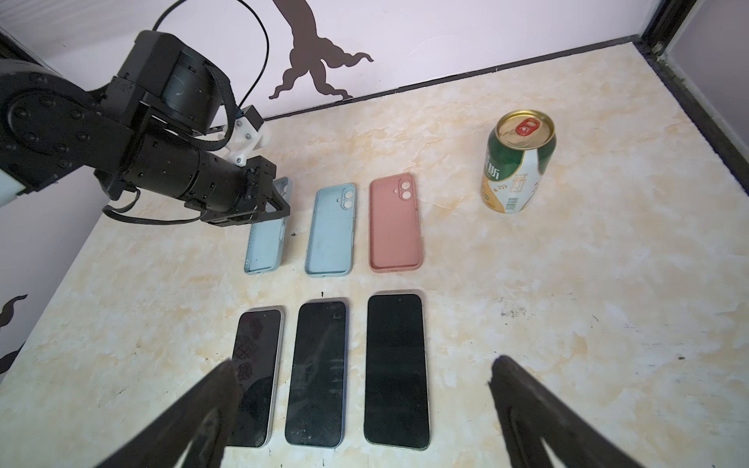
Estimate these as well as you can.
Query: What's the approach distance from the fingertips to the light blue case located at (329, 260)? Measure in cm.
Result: 27.0
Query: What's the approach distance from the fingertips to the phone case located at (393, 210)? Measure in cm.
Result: 30.9
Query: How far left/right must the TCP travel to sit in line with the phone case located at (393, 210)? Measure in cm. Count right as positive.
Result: +4.1
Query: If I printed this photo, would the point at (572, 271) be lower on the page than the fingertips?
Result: no
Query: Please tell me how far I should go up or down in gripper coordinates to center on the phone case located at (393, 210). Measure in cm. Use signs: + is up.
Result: -7.3
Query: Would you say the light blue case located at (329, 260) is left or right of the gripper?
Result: left
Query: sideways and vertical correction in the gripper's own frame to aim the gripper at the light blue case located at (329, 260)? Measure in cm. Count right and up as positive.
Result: (-5.8, -13.3)
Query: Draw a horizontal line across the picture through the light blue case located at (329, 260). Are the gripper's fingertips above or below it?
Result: below
